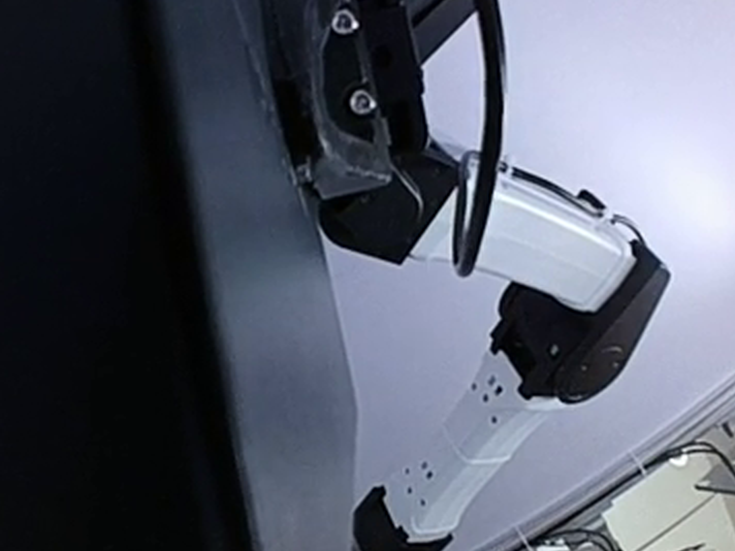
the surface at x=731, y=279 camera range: 87.7 cm.
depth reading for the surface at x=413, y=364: 84.2 cm.
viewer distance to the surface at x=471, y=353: 84.7 cm.
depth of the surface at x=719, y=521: 390.1 cm.
